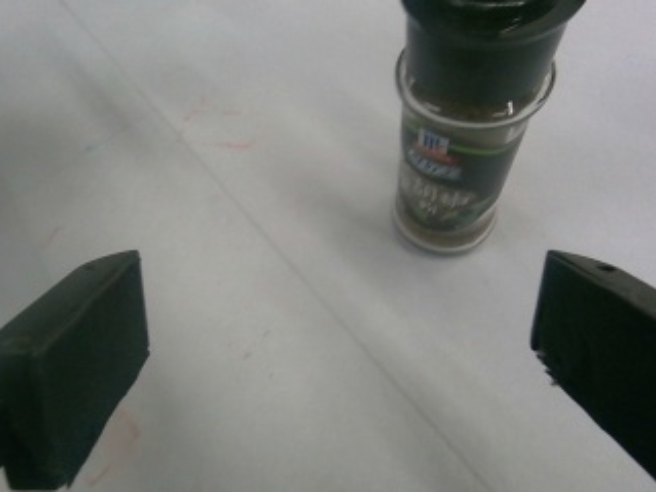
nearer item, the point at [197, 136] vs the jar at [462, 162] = The jar at [462, 162].
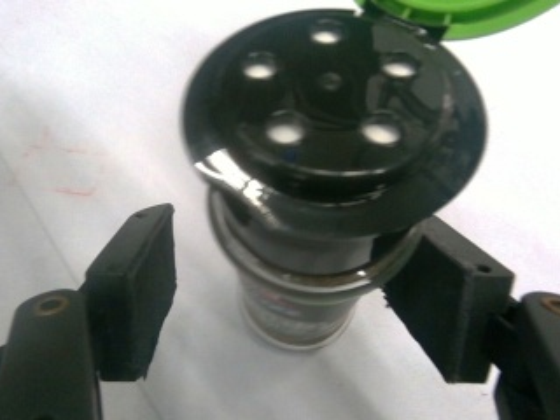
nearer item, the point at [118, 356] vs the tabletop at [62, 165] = The point at [118, 356].
